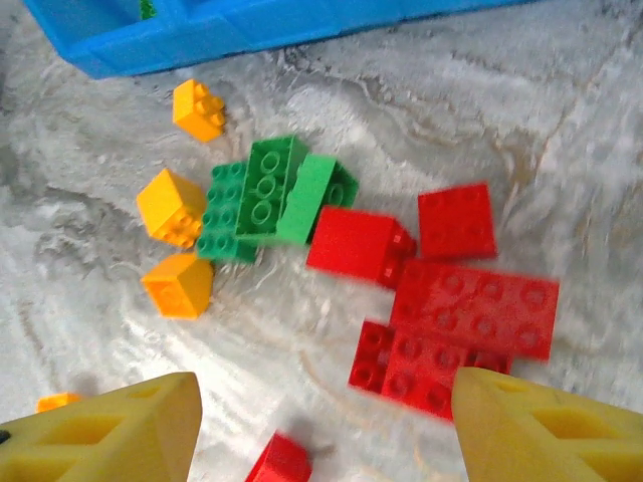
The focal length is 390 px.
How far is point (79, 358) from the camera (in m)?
0.299
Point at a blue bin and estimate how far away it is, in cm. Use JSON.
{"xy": [101, 35], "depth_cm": 31.6}
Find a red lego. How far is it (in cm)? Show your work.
Pixel: (360, 245)
Edges: (314, 232), (408, 257)
Size in the image = √((408 − 314)² + (257 − 232)²) = 97 px
True size ≈ 4.7 cm
Distance from the camera = focal length × true size ÷ size in the image = 390 × 4.7 ÷ 97 = 18.9 cm
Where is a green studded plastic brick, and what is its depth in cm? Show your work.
Pixel: (275, 160)
Edges: (251, 241), (283, 137)
Size in the image = √((283 − 251)² + (241 − 137)²) = 109 px
True size ≈ 6.5 cm
Distance from the camera = focal length × true size ÷ size in the image = 390 × 6.5 ÷ 109 = 23.3 cm
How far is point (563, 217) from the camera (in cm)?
17.2
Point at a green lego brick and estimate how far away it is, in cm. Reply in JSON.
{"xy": [217, 245], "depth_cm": 23.5}
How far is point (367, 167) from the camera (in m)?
0.228
